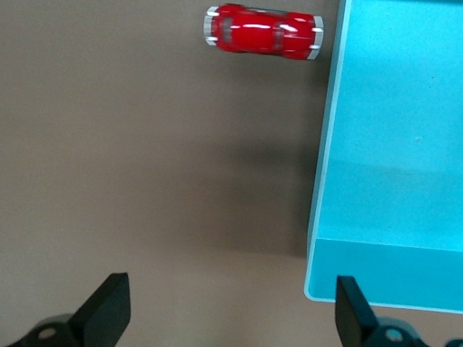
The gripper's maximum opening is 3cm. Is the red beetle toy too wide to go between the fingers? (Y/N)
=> Y
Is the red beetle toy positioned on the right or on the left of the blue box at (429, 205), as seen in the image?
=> left
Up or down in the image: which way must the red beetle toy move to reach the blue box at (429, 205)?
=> down
